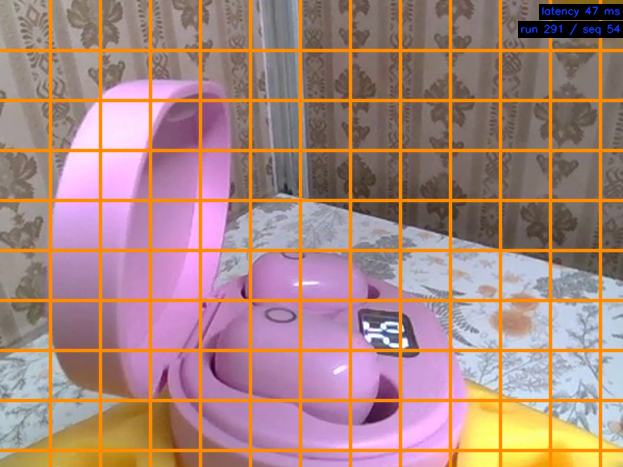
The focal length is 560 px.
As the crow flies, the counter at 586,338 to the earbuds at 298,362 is 21.5 in.
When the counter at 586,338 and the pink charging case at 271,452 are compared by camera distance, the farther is the counter.
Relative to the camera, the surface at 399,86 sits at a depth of 29.2 in.
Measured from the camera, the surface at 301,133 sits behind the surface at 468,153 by 5.6 in.
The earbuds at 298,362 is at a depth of 2.6 in.
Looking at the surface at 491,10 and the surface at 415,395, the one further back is the surface at 491,10.
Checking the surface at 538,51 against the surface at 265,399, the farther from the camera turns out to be the surface at 538,51.
